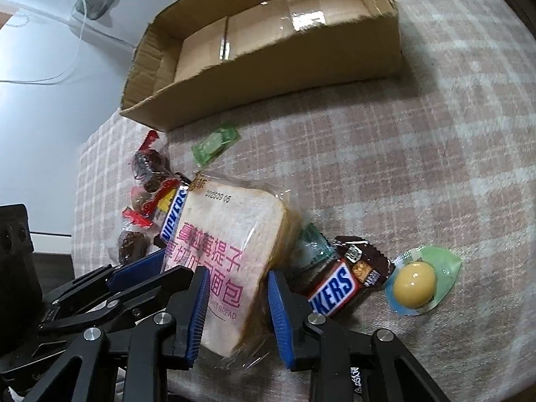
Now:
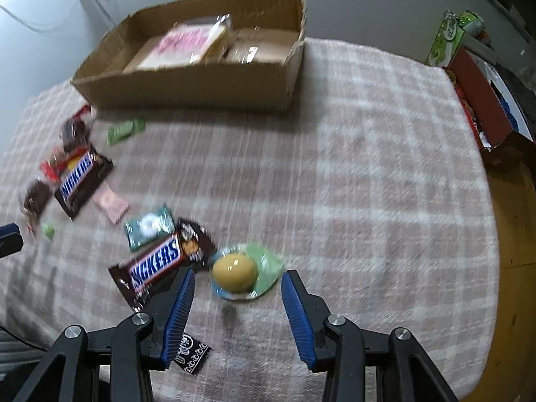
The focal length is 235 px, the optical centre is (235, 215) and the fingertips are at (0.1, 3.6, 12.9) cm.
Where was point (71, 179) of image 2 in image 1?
[170, 221]
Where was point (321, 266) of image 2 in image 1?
[490, 250]
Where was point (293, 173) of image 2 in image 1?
[438, 146]
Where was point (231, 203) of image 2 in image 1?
[387, 201]
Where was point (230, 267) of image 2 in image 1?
[412, 282]
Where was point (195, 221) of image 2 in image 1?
[355, 236]
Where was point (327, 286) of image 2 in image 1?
[496, 270]
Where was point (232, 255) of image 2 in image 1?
[408, 265]
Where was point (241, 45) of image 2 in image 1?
[300, 9]
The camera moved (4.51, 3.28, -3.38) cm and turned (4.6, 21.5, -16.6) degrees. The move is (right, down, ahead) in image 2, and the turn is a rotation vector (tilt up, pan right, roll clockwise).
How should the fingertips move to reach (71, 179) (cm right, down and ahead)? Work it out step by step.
Same point in image 1: (170, 221)
Lens distortion: too large to triangulate
Estimated depth ≈ 19.6 cm
Right of the camera ≈ -16.8 cm
Down from the camera ≈ -3.7 cm
From the fingertips = (right, down, depth) - fingertips = (-16.8, -3.7, 19.6) - (0.1, 3.6, 12.9) = (-16.9, -7.3, 6.7) cm
Between the fingers? no
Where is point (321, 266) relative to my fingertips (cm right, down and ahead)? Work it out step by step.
Same point in image 1: (490, 250)
Lens distortion: too large to triangulate
Estimated depth ≈ 15.6 cm
Right of the camera ≈ 6.2 cm
Down from the camera ≈ 3.7 cm
From the fingertips = (right, down, depth) - fingertips = (6.2, 3.7, 15.6) - (0.1, 3.6, 12.9) = (6.1, 0.1, 2.7) cm
Between the fingers? no
